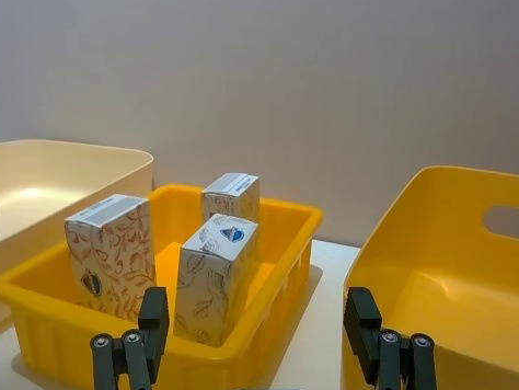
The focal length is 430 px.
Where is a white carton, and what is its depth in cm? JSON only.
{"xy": [110, 234], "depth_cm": 30.7}
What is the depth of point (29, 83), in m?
0.62
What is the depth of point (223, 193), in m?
0.36
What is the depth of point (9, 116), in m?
0.66
